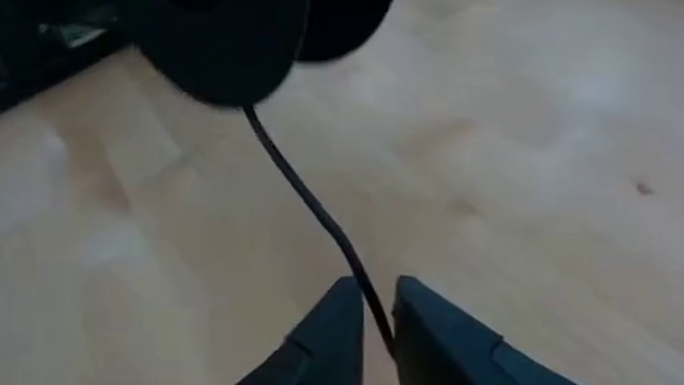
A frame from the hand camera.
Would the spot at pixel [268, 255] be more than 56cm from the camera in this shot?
no

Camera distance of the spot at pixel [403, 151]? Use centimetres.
25.5cm

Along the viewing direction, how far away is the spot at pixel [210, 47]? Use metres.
0.104m

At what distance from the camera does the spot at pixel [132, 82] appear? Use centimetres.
40.6cm

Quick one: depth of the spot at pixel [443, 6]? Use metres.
0.355m

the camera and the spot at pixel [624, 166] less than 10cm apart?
no

